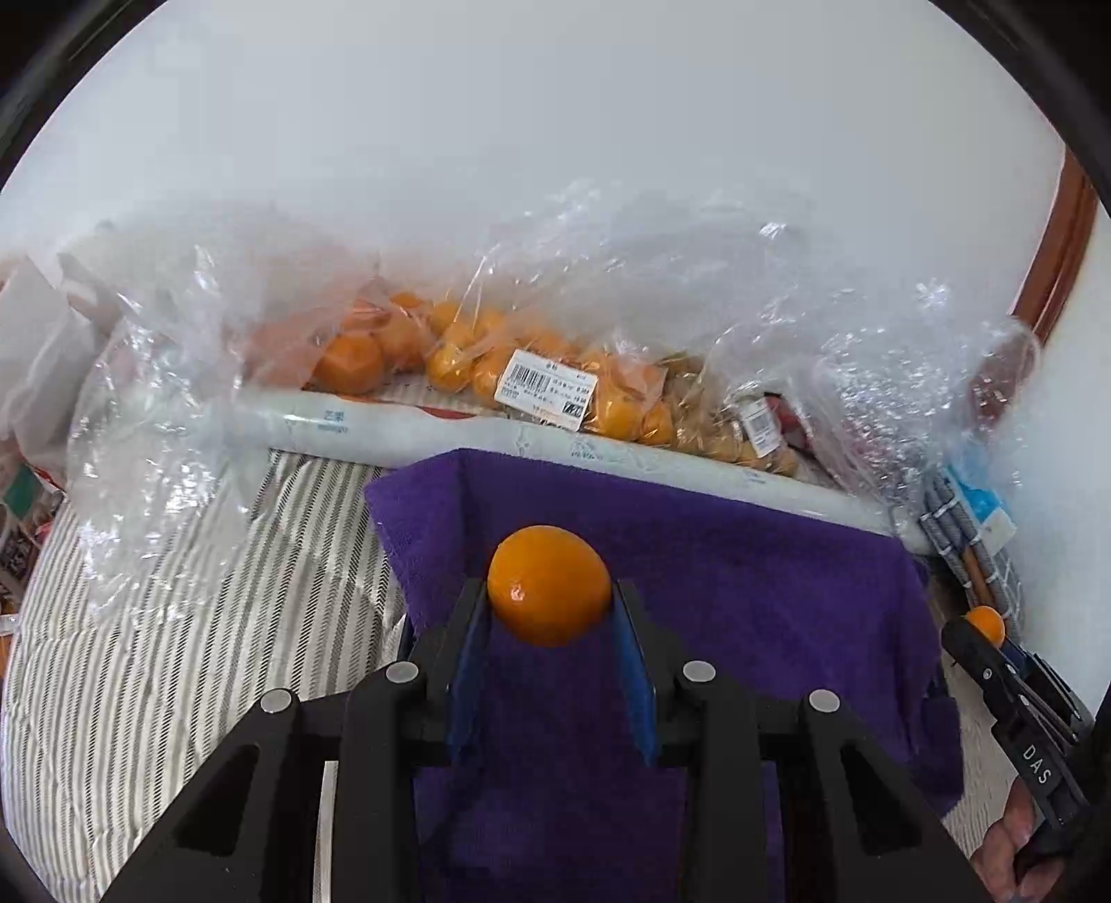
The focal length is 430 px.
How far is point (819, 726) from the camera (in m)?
0.06
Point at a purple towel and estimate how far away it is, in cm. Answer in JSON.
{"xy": [553, 810], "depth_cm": 12.8}
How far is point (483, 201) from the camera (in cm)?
25.4
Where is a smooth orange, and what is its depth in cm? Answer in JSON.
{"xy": [546, 581], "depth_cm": 10.6}
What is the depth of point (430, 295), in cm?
27.6
